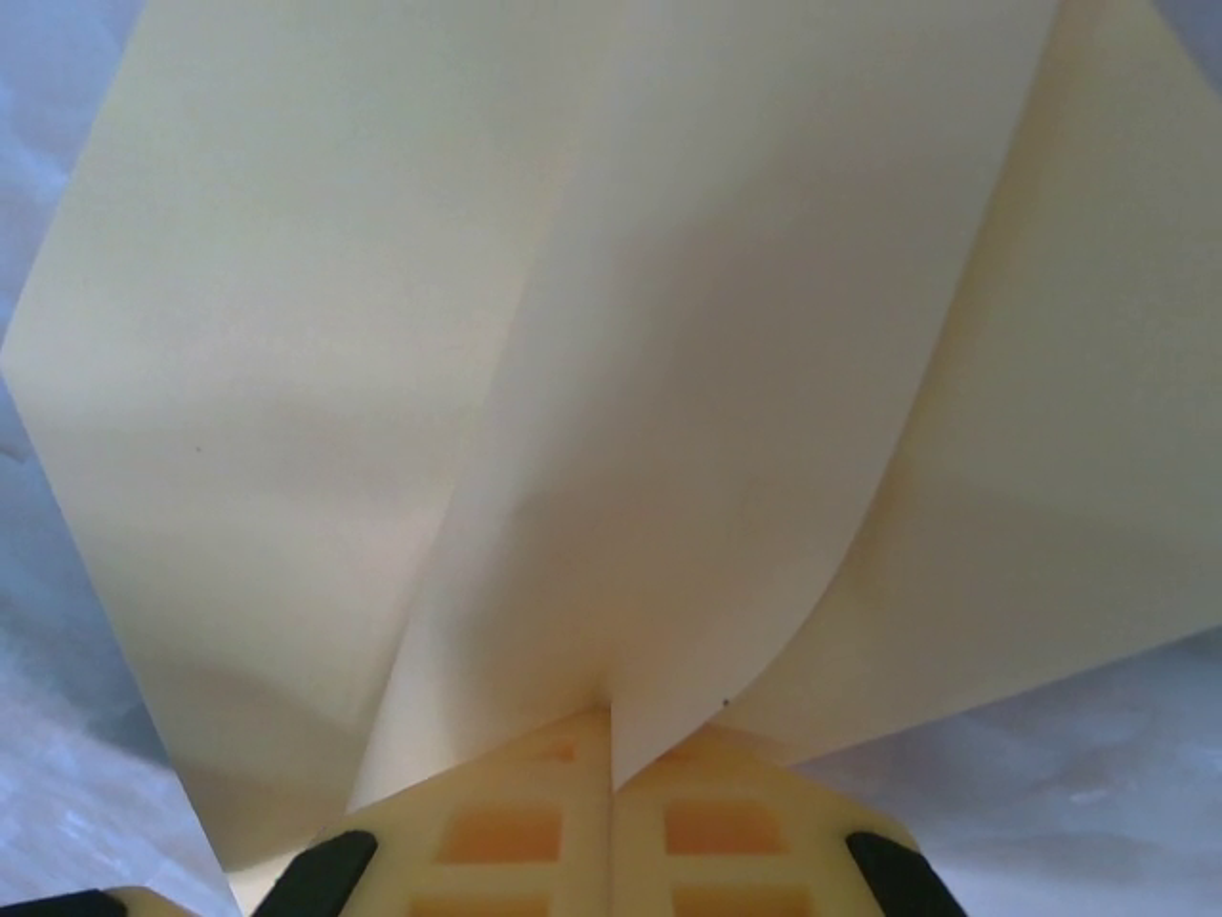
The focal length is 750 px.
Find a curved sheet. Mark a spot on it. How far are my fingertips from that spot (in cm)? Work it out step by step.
Where the fingertips would meet: pixel (616, 750), depth ≈ 9.3 cm
Curved sheet: pixel (739, 291), depth ≈ 6.1 cm
Forward = object depth - fingertip depth = 6.1 - 9.3 = -3.2 cm
Right of the fingertips ≈ 1.0 cm
Down from the fingertips ≈ -5.0 cm
Total distance = √(forward² + right² + down²) = √((-3.2)² + 1.0² + (-5.0)²) = 6.0 cm
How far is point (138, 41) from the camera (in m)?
0.072
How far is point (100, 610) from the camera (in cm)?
12.7
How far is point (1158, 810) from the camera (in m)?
0.070
